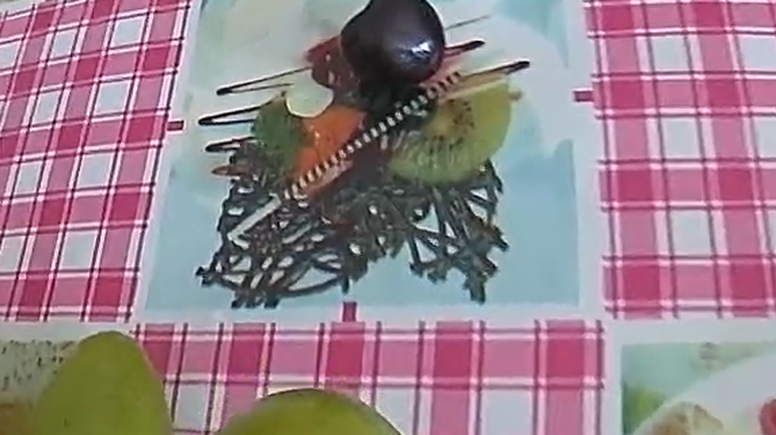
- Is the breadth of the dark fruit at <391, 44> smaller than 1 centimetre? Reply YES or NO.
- NO
